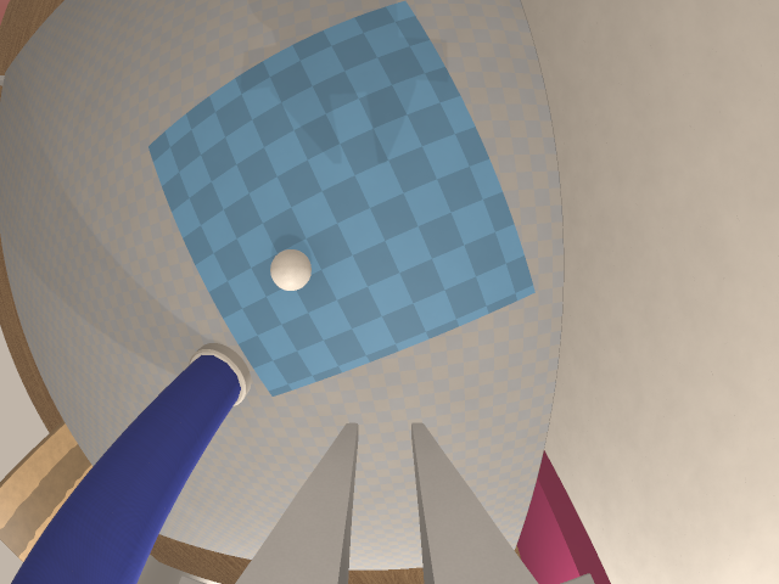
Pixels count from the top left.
Q1. What left-right and up-down translation of the end effector aligns it with pixel x=402, y=28, leaving depth alone?
(1) right: 0.019 m; up: 0.294 m
(2) right: 0.019 m; down: 0.294 m
A1. (1) right: 0.019 m; up: 0.294 m

Q2. Teleop here — fingers closer to pixel x=530, y=145 or the ball?
(1) the ball
(2) pixel x=530, y=145
A2. (1) the ball

Q3. In the direction the fingers point, how far is pixel x=341, y=144 ahead of the jaws?
(1) 0.218 m
(2) 0.047 m
(3) 0.102 m
A3. (1) 0.218 m

Q4. How should I move — left/right, up/down — so the gripper aims at pixel x=341, y=144?
(1) left: 0.044 m; up: 0.154 m
(2) right: 0.044 m; up: 0.154 m
(3) left: 0.044 m; down: 0.154 m
(4) right: 0.044 m; down: 0.154 m
A4. (1) left: 0.044 m; up: 0.154 m

Q5. How far forward is pixel x=402, y=28, measured from the fingertips along where the gripper points?
(1) 0.217 m
(2) 0.132 m
A5. (1) 0.217 m

